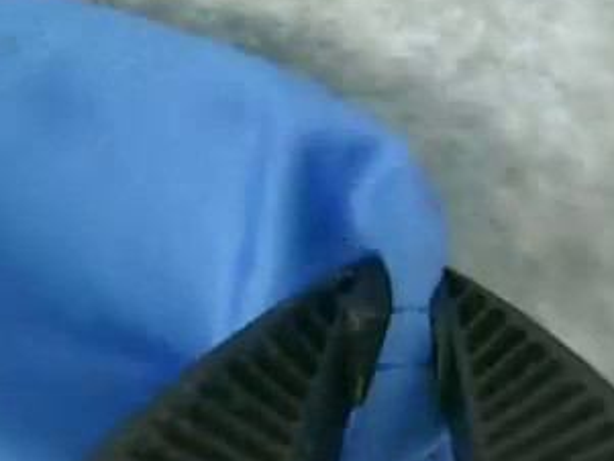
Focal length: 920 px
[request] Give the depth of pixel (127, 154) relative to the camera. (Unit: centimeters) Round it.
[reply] Roughly 12 cm
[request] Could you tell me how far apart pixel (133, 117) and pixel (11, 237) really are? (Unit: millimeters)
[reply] Roughly 24 mm
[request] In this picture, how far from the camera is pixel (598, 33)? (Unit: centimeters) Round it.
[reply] Roughly 12 cm
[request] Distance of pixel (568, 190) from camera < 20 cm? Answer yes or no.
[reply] Yes
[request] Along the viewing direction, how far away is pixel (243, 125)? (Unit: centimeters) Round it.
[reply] Roughly 12 cm
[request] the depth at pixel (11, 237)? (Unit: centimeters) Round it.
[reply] Roughly 13 cm
